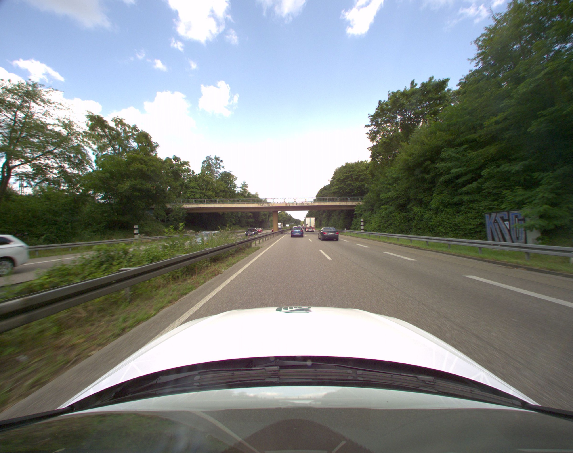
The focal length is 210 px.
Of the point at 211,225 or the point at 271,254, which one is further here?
the point at 211,225

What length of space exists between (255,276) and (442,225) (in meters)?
15.7

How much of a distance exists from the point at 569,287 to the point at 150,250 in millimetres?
10850

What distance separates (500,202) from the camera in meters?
12.1

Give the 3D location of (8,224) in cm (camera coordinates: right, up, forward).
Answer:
(-1950, 6, 1483)

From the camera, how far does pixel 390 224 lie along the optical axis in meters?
24.9

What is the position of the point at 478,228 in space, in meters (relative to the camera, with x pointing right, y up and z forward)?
(11.57, -0.21, 13.16)

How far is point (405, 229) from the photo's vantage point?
2164cm

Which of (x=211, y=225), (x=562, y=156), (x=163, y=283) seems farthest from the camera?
(x=211, y=225)

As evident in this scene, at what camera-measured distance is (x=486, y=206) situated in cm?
1253

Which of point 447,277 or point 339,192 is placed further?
point 339,192

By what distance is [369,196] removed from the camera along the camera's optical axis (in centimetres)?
3584

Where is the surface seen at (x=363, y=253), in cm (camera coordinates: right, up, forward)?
(406, -154, 1194)

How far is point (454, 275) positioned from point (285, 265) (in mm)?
5498

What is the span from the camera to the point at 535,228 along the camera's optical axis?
32.3 ft

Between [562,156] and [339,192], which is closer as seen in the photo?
[562,156]

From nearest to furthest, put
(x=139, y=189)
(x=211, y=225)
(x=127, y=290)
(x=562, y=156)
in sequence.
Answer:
1. (x=127, y=290)
2. (x=562, y=156)
3. (x=139, y=189)
4. (x=211, y=225)

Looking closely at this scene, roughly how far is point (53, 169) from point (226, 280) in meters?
20.2

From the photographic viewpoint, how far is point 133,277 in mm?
4010

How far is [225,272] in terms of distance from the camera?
23.5ft

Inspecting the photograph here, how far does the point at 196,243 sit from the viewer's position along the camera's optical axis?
347 inches

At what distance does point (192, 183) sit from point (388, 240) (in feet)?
137

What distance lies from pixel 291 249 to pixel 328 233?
7.79 meters
